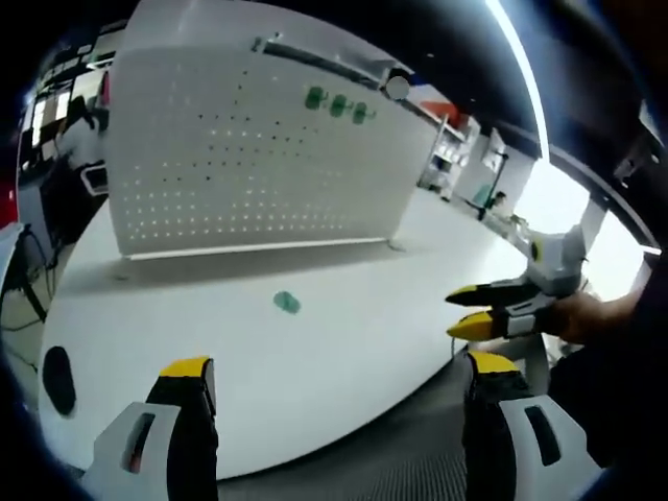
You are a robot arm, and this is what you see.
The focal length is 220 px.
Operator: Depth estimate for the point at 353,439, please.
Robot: About 19.7 cm.
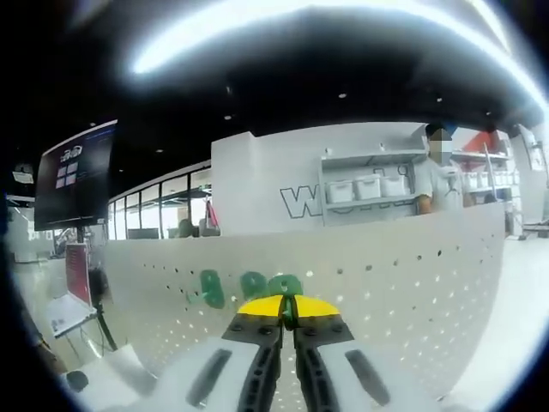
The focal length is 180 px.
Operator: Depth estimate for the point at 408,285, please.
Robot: About 13.0 cm.
